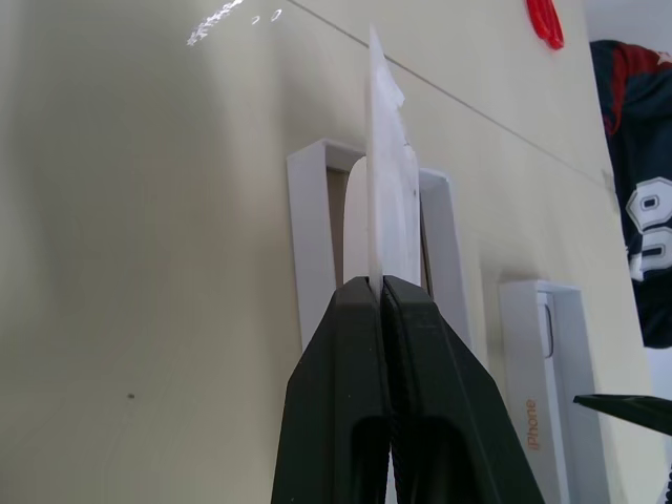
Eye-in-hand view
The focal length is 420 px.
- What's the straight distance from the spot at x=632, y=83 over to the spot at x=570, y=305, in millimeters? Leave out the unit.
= 645
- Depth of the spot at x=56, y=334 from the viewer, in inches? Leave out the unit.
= 4.0
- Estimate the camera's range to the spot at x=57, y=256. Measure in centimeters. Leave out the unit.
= 10.4
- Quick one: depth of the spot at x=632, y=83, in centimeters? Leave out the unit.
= 73.7
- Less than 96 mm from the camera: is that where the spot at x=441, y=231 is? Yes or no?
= No
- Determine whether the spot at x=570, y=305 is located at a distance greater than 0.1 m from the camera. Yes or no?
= Yes
